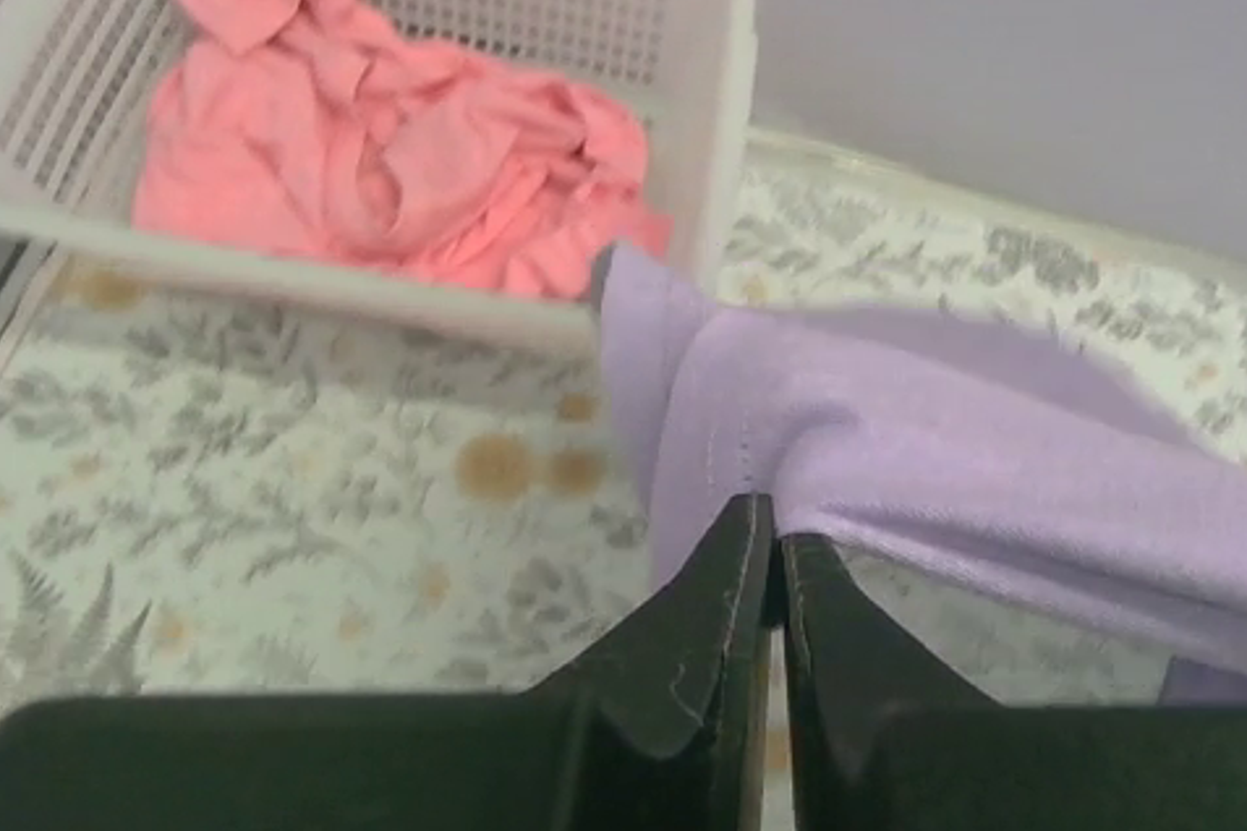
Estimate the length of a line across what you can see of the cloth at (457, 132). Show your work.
Physical size ≈ 26.2 cm
Edge pixels: (165, 81), (644, 165)
Size in pixels = sqrt((644 - 165)^2 + (165 - 81)^2) = 486 px
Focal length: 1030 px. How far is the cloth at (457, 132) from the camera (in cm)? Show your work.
Distance from the camera = focal length * physical size / size in pixels = 1030 * 26.2 / 486 = 55.5 cm
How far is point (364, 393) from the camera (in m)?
0.536
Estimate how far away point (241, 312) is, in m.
0.542
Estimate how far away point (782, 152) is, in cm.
66.8
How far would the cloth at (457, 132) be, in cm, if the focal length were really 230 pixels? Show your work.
Distance from the camera = focal length * physical size / size in pixels = 230 * 26.2 / 486 = 12.4 cm
